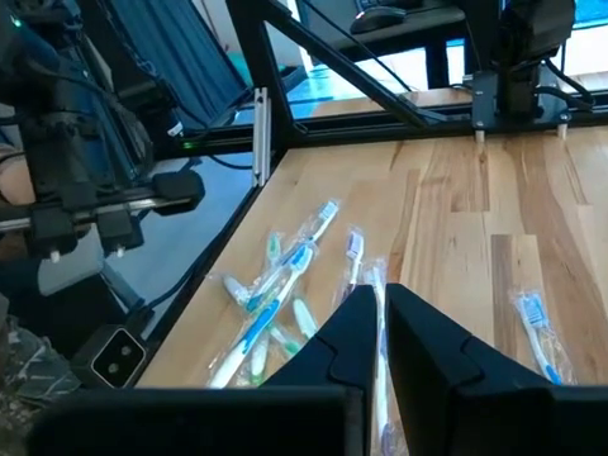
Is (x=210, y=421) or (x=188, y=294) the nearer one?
(x=210, y=421)

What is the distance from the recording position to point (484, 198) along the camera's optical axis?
0.46 meters

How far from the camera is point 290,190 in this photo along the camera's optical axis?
1.932 feet

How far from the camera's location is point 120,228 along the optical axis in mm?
321

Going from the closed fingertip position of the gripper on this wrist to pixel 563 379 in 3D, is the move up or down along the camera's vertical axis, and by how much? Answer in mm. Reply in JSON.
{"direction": "down", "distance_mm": 93}

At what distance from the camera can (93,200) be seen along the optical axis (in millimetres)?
318

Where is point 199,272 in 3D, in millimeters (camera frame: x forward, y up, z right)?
(493, -52, -120)

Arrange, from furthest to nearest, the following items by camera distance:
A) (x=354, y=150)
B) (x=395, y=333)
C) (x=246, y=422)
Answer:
(x=354, y=150) → (x=395, y=333) → (x=246, y=422)

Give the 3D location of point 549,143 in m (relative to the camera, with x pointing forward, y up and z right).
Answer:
(0.507, 0.111, 0.322)

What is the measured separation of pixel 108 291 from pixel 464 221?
618 mm

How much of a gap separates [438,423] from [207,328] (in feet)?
1.27

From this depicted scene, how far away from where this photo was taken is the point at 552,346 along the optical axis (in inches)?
11.91

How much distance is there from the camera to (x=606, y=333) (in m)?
0.30

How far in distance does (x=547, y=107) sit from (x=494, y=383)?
0.59 meters

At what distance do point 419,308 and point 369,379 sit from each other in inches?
1.15

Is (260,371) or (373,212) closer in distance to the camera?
(260,371)

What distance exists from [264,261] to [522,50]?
396 mm

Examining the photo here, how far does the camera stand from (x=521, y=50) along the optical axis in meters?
0.47

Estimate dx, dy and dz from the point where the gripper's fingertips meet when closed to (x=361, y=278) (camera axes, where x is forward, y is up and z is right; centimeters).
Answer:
(30.7, -3.2, 3.8)

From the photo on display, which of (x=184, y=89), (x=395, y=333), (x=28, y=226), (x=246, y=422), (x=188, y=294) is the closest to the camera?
(x=246, y=422)

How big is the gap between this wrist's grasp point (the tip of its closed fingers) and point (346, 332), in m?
0.04

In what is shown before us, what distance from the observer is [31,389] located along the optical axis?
0.62 meters

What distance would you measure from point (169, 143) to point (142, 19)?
7.359 feet

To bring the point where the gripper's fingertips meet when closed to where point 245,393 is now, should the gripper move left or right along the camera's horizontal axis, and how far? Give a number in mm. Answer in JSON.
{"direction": "left", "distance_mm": 27}

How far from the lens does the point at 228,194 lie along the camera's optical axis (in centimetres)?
64.7

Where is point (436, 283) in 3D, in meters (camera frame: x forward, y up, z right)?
(0.386, -0.053, 0.128)

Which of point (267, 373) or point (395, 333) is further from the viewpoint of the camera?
point (267, 373)
